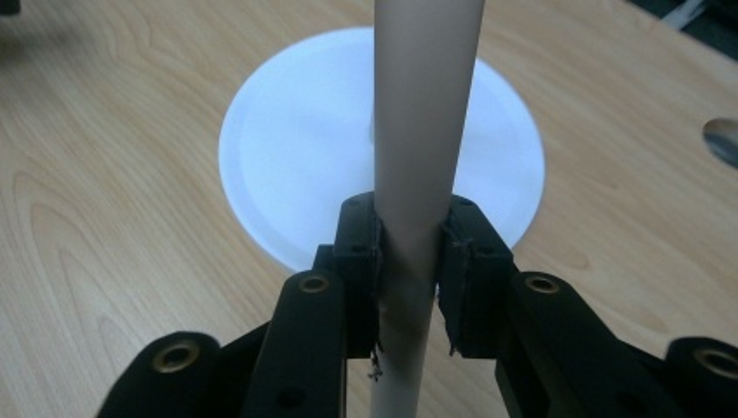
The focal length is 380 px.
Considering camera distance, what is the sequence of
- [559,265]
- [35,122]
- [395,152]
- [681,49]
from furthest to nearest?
[681,49] → [35,122] → [559,265] → [395,152]

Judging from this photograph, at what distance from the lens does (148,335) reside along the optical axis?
0.19 meters

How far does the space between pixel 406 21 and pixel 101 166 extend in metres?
0.25

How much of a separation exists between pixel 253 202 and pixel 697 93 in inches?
13.67

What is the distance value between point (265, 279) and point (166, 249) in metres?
0.06

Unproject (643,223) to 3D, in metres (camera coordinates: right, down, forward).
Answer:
(0.176, 0.010, 0.241)

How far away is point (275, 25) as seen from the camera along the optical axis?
31.0 cm

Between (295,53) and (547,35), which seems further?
(547,35)

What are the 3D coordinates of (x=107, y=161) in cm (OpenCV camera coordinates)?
(-16.9, -3.1, 24.3)

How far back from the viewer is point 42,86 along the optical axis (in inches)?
10.56

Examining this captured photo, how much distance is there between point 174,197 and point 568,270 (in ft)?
0.79

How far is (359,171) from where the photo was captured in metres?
0.24

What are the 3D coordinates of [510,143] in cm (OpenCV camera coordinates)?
(9.6, -4.3, 25.3)

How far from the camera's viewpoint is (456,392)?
189 mm

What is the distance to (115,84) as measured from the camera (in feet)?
0.89

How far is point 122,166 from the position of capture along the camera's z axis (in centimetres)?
24.1

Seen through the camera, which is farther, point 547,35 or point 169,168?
point 547,35

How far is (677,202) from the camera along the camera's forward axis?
0.25 meters

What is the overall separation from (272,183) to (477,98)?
6.12 inches

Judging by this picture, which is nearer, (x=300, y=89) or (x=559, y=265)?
(x=559, y=265)

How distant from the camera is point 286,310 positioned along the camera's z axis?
64 millimetres

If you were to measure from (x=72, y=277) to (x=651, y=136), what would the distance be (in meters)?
0.39

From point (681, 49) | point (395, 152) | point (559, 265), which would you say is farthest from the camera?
point (681, 49)
